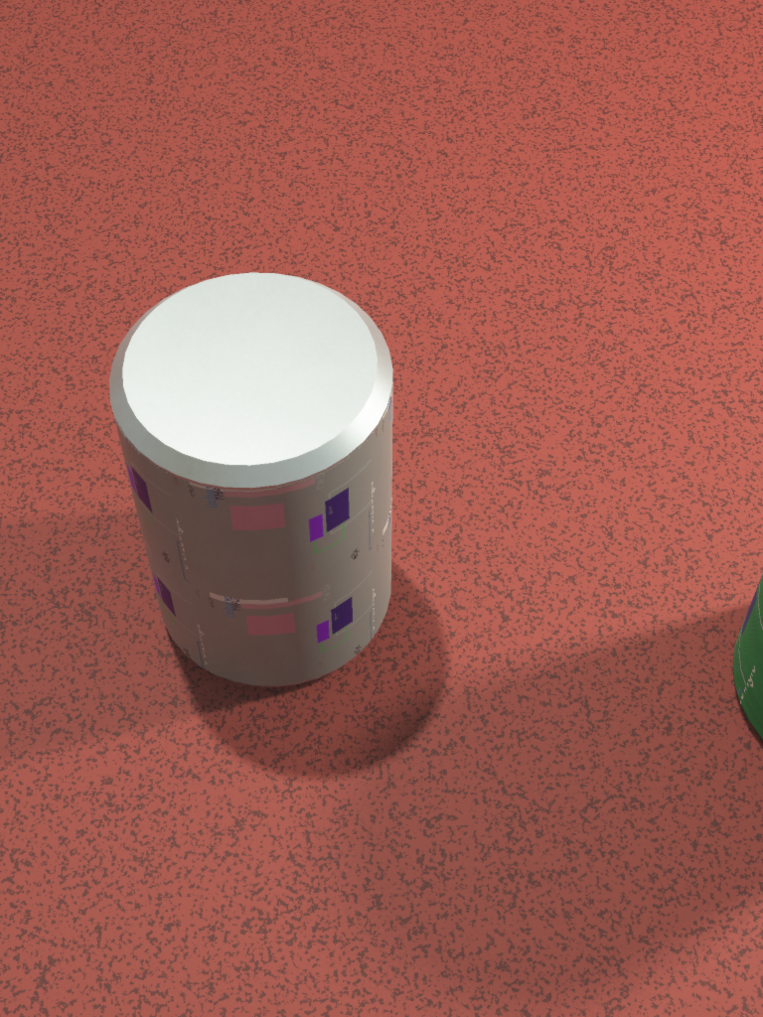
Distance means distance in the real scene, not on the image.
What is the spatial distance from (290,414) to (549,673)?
0.134 meters

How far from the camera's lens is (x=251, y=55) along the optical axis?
24.50 inches

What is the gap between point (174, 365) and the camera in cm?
37.3

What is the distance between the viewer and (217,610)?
406mm

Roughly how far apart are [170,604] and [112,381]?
7.9cm

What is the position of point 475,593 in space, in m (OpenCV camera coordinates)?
(0.030, 0.027, 0.463)

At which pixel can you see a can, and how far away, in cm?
(261, 472), 35.5 cm

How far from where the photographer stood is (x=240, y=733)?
0.434m

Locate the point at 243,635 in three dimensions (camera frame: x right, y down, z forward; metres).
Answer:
(-0.039, 0.036, 0.414)

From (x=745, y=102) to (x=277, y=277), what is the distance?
0.978 feet

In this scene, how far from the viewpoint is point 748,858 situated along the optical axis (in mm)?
411

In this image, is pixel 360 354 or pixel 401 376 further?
pixel 401 376

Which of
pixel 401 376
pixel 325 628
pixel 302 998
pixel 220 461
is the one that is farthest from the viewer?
pixel 401 376

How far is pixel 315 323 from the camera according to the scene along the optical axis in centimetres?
38.2

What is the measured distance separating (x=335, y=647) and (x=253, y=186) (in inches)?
8.88

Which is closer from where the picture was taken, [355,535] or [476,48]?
[355,535]

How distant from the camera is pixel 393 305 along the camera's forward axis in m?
0.536

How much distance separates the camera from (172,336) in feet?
1.245
